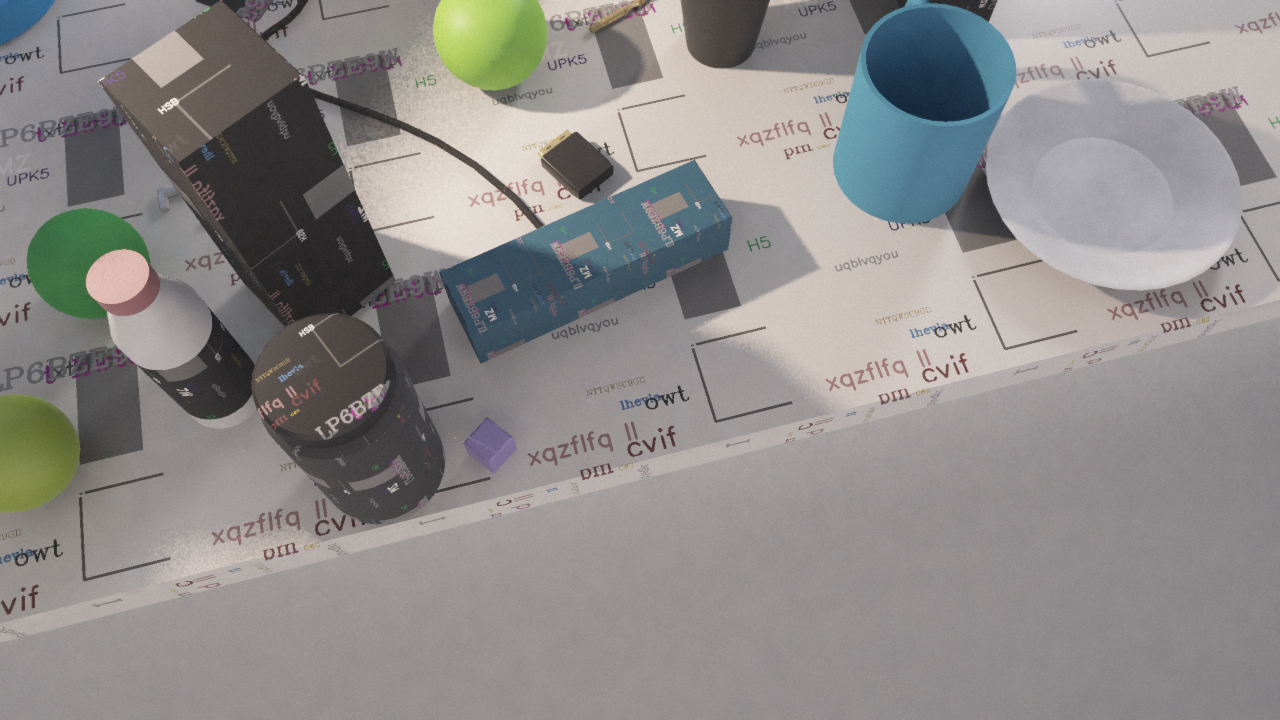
Depth to point 440,527, please. Report lengths in meters. A rough figure will do. Format: JSON
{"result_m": 0.63}

Please give distance of the box at 587,260 from the plate at 1114,184. Report lengths in meters. A rough figure will do. Format: JSON
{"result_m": 0.35}

Out of the plate at 1114,184 and point 398,492, which one is the farther away? Format: JSON
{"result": "plate at 1114,184"}

How far into the scene is the box at 587,260, counting from the camera, in meters? A rough figure will do. Format: JSON
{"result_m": 0.64}

Between point 1053,402 and point 495,76, which is nearer the lens? Format: JSON
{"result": "point 495,76"}

Distance of the ball at 74,255 from the lens, in meters? A rough figure will do. Format: JSON
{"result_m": 0.61}

How far back is point 1221,359 relative to point 574,203, as seen by the camera, in meters? A rough figure will do. Format: JSON
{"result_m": 0.62}

Estimate the distance between the camera and point 1190,385. Report lengths in meters. A rough figure will do. Format: JSON
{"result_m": 1.30}

